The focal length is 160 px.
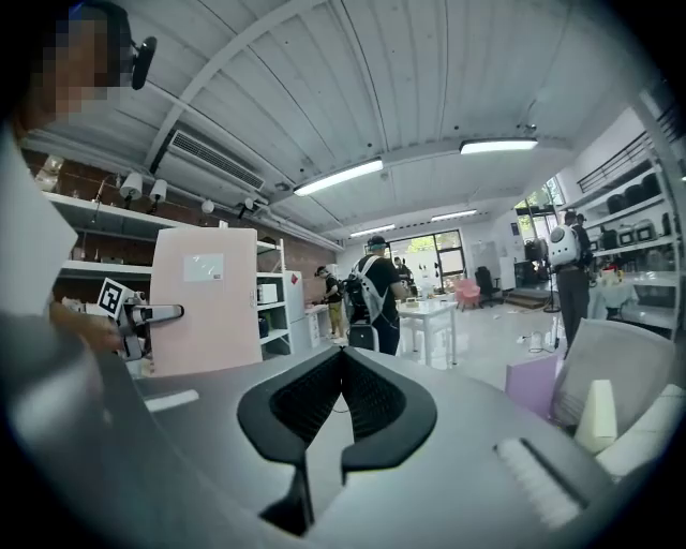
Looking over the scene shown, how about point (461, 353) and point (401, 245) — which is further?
point (401, 245)

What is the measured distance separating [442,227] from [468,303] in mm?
2436

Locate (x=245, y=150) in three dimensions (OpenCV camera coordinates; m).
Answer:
(-1.196, -1.439, 1.566)

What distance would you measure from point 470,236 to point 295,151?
5115mm

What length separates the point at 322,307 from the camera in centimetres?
368.9

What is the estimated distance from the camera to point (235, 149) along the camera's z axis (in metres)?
1.492

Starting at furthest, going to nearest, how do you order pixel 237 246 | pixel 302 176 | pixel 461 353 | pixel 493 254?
pixel 493 254
pixel 302 176
pixel 461 353
pixel 237 246

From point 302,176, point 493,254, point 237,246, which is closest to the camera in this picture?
point 237,246

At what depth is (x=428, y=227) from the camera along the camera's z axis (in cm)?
470.7

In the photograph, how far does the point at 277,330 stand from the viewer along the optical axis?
2.195m

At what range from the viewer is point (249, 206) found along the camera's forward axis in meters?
1.974

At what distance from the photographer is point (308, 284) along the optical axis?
4117 mm

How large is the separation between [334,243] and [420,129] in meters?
3.618

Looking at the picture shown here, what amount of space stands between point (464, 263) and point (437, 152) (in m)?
3.888

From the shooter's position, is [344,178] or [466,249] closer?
[344,178]

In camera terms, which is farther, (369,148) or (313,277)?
(313,277)

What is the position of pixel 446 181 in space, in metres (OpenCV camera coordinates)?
(2.042, -1.700, 2.683)

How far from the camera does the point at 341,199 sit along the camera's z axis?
3.196 meters

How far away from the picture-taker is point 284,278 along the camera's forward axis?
238.7 cm

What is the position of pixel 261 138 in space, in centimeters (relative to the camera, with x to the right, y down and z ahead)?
(-93.9, -147.0, 144.9)

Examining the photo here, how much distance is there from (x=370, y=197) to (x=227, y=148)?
2.646 meters

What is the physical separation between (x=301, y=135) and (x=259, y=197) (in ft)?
4.024

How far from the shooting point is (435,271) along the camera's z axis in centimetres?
465.6
